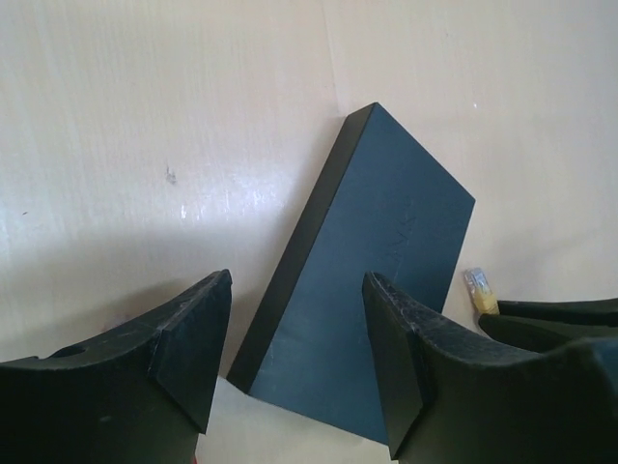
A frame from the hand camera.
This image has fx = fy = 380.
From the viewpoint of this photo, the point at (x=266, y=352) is 0.16 m away.
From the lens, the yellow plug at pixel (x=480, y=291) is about 0.27 m away.
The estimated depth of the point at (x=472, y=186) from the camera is 0.29 m.
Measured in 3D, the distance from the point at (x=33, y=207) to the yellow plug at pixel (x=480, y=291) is 0.27 m.
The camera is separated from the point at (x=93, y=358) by 0.07 m.
